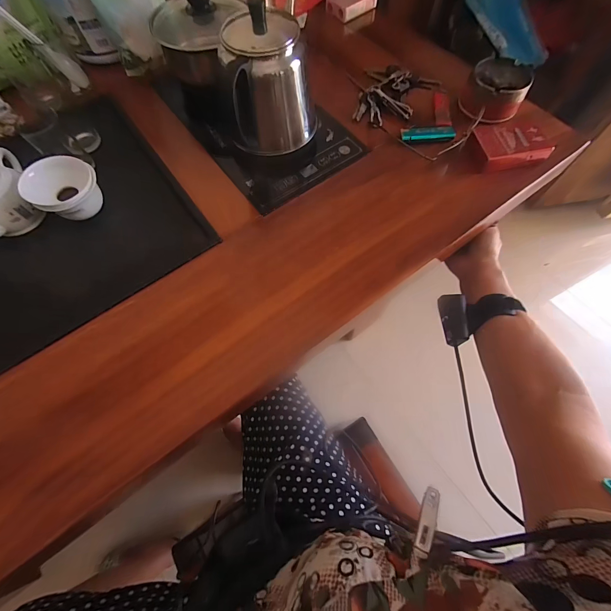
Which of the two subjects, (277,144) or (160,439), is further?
(277,144)

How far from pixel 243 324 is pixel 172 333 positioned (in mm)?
76

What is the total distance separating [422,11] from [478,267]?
802 mm

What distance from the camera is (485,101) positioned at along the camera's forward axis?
0.421 metres

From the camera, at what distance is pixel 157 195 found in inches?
17.09

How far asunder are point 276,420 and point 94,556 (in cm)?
61.6

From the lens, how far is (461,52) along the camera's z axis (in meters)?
0.784

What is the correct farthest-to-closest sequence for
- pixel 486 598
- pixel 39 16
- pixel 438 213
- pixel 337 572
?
pixel 39 16 > pixel 438 213 > pixel 337 572 > pixel 486 598

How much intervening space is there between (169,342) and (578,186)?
1.111 m

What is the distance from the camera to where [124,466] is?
28.5cm

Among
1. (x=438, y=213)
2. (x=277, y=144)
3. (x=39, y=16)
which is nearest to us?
(x=438, y=213)

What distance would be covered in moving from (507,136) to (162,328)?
49.8 cm

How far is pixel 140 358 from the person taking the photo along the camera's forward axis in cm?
31.9

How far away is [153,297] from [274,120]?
278mm

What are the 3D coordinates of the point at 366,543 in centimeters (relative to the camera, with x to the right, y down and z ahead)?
(5.0, 19.4, 24.8)

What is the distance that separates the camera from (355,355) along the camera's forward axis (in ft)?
3.024

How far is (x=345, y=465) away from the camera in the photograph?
0.487 metres

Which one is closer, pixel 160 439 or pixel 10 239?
pixel 160 439

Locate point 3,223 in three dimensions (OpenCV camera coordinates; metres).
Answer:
(-0.384, -0.104, 0.386)

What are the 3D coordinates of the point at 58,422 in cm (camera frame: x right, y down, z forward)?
(-24.0, 11.4, 29.6)

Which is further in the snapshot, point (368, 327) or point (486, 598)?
point (368, 327)

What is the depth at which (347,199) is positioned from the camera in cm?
39.8

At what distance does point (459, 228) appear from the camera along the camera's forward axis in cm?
38.1
